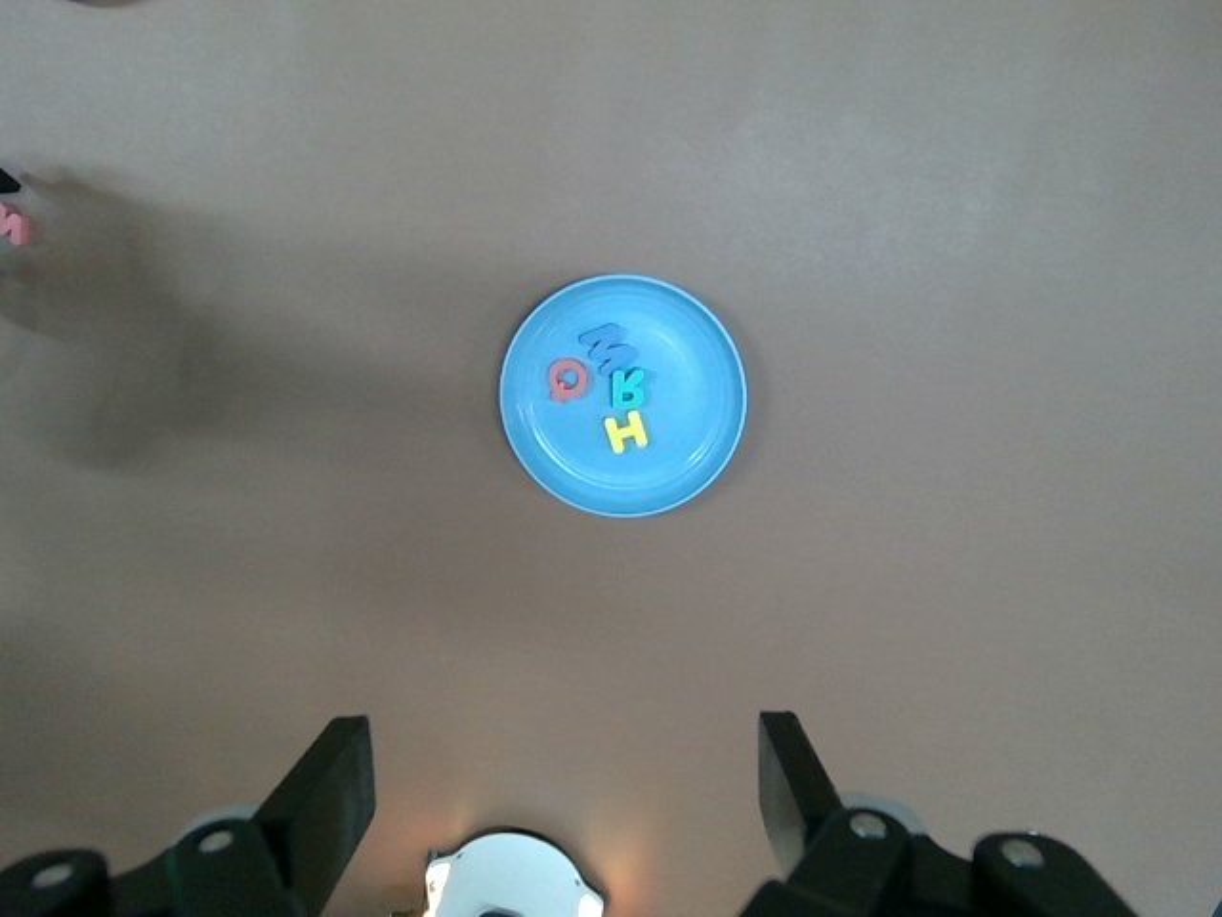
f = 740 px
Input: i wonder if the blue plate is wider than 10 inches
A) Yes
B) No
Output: B) No
